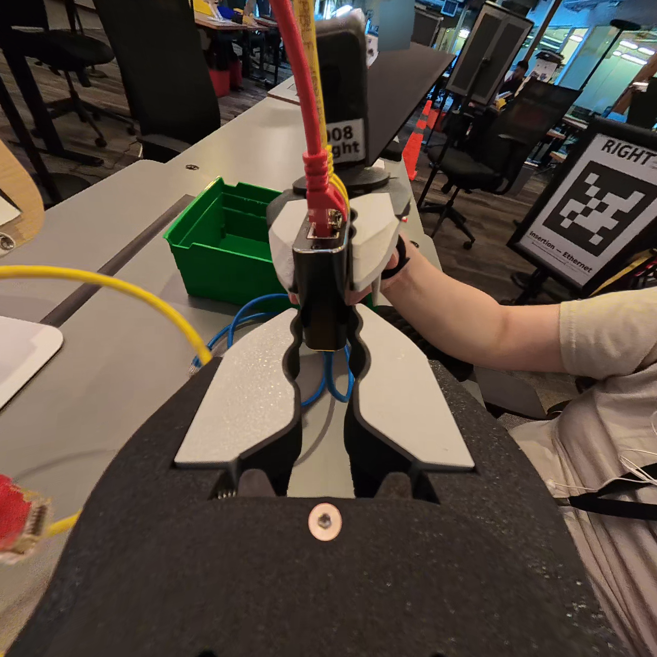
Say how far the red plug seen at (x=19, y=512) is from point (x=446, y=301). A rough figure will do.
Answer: It's about 400 mm.
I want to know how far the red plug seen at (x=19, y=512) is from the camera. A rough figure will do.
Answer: Close to 92 mm.
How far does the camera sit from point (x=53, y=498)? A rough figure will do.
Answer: 234 mm from the camera.
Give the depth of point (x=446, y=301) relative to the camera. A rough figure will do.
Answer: Looks like 376 mm.
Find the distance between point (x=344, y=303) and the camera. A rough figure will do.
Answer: I'd estimate 123 mm.
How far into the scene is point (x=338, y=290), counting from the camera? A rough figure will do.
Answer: Estimated at 116 mm.
